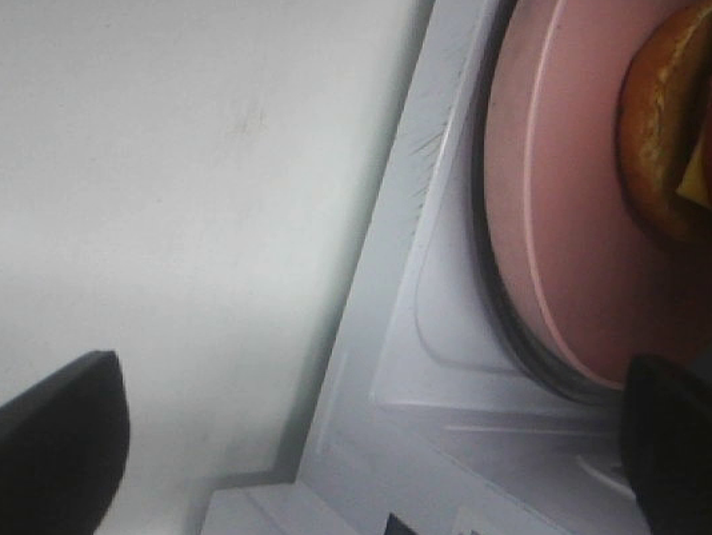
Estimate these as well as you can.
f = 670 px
Seen from the camera, the point at (175, 71) lies at a depth of 22.3cm.
The straight-line distance between the point at (696, 314) and the point at (547, 192) is 11.8cm.
In camera coordinates, the point at (391, 282) has a depth of 23.9cm.
Along the camera's viewing axis, the point at (226, 444) is 26.5cm out.
In this image, the depth of the point at (696, 314) is roughly 32.1cm.
The camera sees the point at (94, 254) at a depth of 22.1cm.
Straight-line distance, the point at (175, 71) to the point at (131, 234): 5.7cm.
The depth at the point at (131, 234) is 22.7cm.
